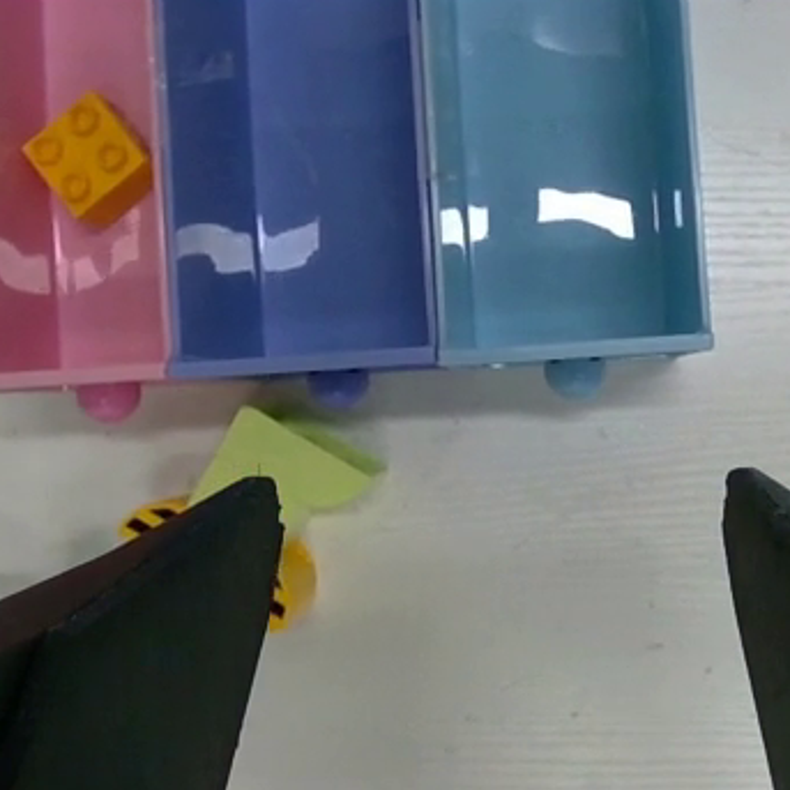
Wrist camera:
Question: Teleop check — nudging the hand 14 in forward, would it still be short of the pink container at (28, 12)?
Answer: nope

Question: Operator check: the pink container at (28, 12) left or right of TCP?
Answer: For the pink container at (28, 12), it's left.

